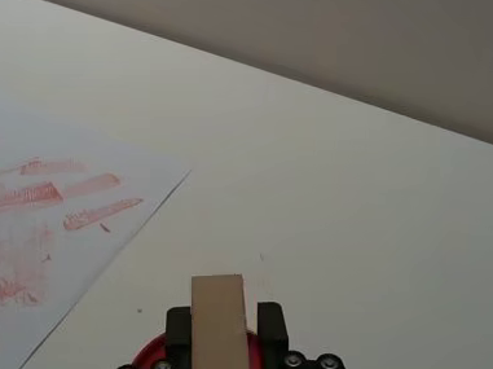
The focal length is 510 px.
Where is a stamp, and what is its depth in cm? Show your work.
Location: (221, 351)
Edge pixels: (192, 352), (248, 348)
Size in pixels = sqrt((248 - 192)^2 + (352 - 348)^2) = 56 px
True size: about 1.6 cm
Depth = focal length * true size / size in pixels = 510 * 1.6 / 56 = 14.6 cm
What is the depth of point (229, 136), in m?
0.312
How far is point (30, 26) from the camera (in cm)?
40.7
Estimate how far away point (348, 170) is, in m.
0.296
